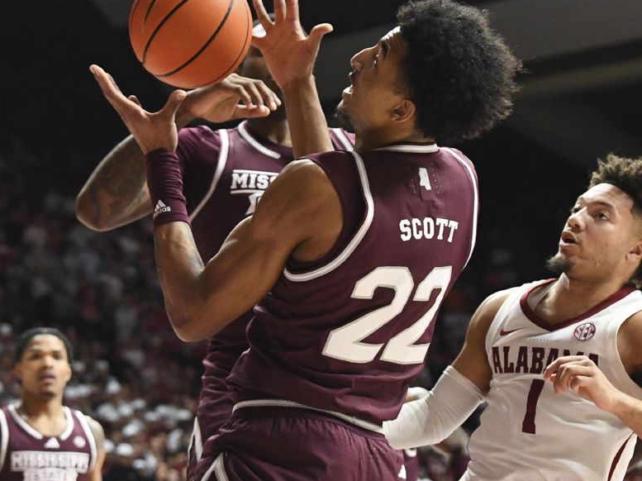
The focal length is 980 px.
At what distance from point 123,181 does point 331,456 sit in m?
1.34

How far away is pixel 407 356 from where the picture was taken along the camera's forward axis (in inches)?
99.3

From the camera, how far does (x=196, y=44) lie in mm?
2827

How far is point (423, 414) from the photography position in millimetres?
3208

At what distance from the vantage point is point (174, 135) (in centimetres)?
256

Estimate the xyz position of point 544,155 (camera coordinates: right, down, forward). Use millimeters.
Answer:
(2950, -1120, 12906)

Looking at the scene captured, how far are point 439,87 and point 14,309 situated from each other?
9770 mm

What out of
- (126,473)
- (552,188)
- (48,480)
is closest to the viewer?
(48,480)

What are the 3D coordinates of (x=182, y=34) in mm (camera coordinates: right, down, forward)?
(-400, -594, 2816)

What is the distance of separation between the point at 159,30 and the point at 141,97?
33.3 ft

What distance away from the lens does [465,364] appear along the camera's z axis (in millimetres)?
3251

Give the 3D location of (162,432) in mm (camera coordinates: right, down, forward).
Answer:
(-1627, 1970, 10017)

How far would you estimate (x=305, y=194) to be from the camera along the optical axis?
2.27 meters

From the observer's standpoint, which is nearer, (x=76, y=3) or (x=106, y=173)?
(x=106, y=173)

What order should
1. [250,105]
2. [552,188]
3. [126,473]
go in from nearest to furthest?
[250,105] < [126,473] < [552,188]

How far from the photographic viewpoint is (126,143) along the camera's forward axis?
3.27m

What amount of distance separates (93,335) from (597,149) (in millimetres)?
6609

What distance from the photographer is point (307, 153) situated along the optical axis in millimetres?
2571

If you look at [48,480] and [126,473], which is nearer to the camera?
[48,480]

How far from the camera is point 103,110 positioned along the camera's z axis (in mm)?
14165

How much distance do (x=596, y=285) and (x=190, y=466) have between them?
1.40 m

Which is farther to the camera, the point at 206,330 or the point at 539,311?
the point at 539,311

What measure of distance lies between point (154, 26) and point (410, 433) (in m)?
1.50
